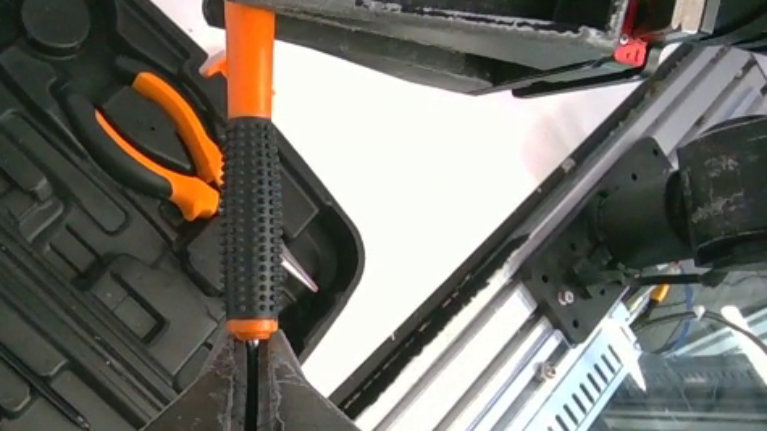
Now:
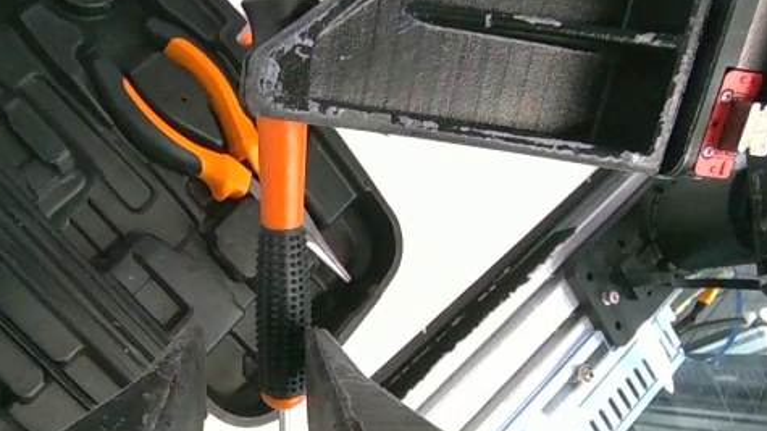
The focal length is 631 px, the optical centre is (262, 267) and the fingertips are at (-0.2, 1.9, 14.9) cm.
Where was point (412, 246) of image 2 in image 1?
[375, 257]
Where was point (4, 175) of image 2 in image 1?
out of view
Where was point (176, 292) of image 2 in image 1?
[153, 307]
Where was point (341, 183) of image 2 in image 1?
[303, 199]
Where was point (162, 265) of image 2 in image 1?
[138, 282]
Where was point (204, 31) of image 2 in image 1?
[168, 65]
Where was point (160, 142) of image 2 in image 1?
[132, 168]
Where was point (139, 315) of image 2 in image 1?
[119, 330]
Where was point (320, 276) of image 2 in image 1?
[290, 287]
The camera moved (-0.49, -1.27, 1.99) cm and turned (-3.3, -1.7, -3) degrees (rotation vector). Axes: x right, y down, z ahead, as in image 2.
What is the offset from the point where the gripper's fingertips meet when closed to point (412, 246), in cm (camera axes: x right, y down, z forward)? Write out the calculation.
In image 1: (375, 257)
Lens distortion: small
With the camera's turn undone = (375, 257) rotated by (3.3, 1.7, 3) degrees = (396, 227)
Shift in y = 227 - 246 = -19 px
Pixels from centre = 227 - 267 = -40 px
Depth = (focal length * move down - pixels from centre * move ahead) / shift = (631 * (-1.27) - (-40) * 1.99) / (-19) = (-801.37 - (-79.6)) / (-19) = -721.77 / (-19) = 38.0 cm
Right of the camera = (x - centre x) * depth / focal length = (412 - 262) * 38.0 / 631 = 9.0 cm
Down from the camera = (y - centre y) * depth / focal length = (246 - 267) * 38.0 / 631 = -1.3 cm
From the fingertips = (right, down, depth) - fingertips = (9.0, -1.3, 38.0) - (-0.2, 1.9, 14.9) = (9.2, -3.2, 23.1) cm
Would the fingertips close on that exact spot? no
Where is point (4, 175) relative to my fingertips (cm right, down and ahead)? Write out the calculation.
In image 1: out of view, so can't triangulate
Depth ~ 26.2 cm
Right of the camera = (x - centre x) * depth / focal length = (4 - 262) * 26.2 / 631 = -10.7 cm
Down from the camera = (y - centre y) * depth / focal length = (175 - 267) * 26.2 / 631 = -3.8 cm
From the fingertips = (right, down, depth) - fingertips = (-10.7, -3.8, 26.2) - (-0.2, 1.9, 14.9) = (-10.5, -5.7, 11.3) cm
Would the fingertips close on that exact spot? no
